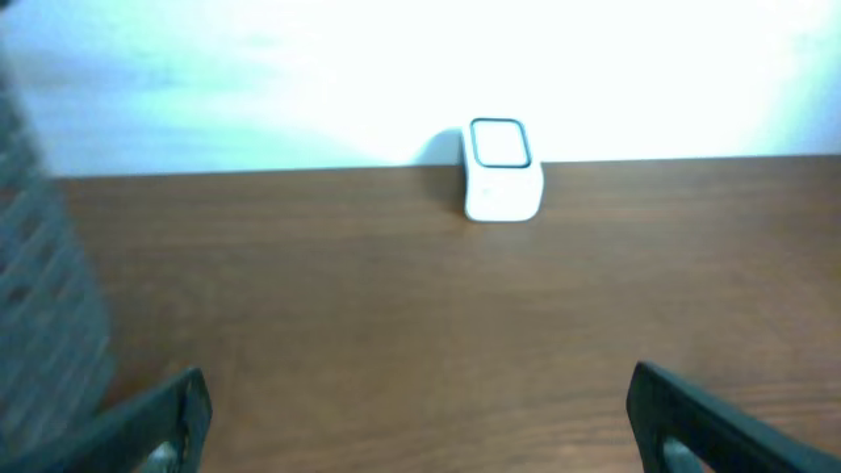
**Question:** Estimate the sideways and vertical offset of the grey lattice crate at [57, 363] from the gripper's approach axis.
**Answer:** 24cm to the left and 12cm down

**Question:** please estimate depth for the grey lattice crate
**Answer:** 27cm

